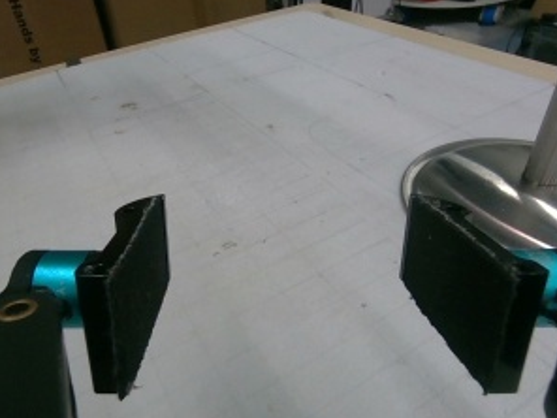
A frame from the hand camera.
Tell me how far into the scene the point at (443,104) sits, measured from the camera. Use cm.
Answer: 36.6 centimeters
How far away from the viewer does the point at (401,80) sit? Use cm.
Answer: 41.3 centimeters
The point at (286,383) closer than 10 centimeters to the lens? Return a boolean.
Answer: false
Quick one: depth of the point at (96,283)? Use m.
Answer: 0.066 meters
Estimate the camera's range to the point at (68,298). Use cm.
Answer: 7.1 centimeters
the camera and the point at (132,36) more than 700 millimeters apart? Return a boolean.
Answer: true
